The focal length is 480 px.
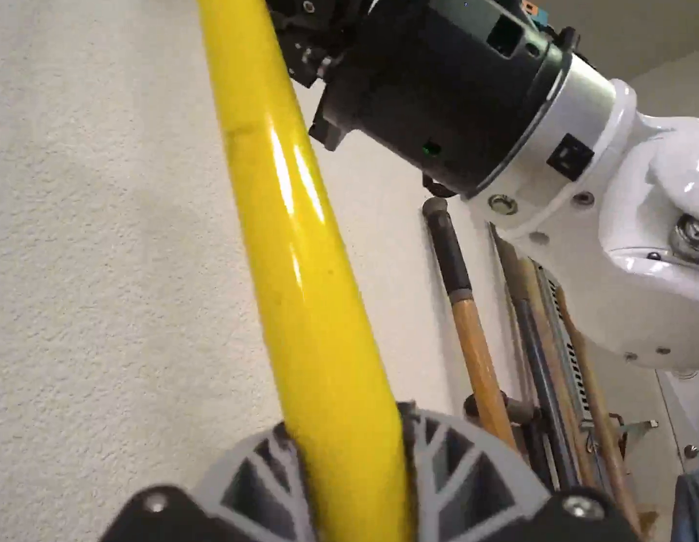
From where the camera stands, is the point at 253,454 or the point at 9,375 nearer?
the point at 253,454

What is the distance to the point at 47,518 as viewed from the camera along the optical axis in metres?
0.21

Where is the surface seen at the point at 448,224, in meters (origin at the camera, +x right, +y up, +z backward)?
(0.151, 0.073, -0.719)

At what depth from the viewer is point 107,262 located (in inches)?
11.48

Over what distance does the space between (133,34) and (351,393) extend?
390mm

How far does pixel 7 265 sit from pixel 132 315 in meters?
0.08

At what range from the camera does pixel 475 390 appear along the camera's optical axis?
23.75 inches

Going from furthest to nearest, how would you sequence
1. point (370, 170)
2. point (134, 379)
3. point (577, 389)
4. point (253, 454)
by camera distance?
point (577, 389)
point (370, 170)
point (134, 379)
point (253, 454)

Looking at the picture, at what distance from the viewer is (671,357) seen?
0.18 metres

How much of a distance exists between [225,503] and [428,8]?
0.544ft

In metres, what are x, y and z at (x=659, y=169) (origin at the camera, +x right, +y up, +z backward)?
(0.114, 0.038, -0.162)

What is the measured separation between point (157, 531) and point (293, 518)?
0.02 metres

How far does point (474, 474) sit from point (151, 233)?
11.49 inches

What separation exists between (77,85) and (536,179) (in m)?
0.31

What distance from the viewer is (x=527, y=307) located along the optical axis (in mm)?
894

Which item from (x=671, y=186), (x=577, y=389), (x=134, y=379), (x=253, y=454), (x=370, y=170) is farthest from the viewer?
(x=577, y=389)

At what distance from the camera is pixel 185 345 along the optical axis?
12.52 inches

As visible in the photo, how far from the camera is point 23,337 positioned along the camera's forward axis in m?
0.24

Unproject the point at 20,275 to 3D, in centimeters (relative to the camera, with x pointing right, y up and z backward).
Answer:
(-17.8, -0.2, -24.4)

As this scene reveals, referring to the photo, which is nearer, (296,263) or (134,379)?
(296,263)

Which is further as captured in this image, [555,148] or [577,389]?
[577,389]

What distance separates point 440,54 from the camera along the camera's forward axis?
0.17m

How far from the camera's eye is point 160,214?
338mm
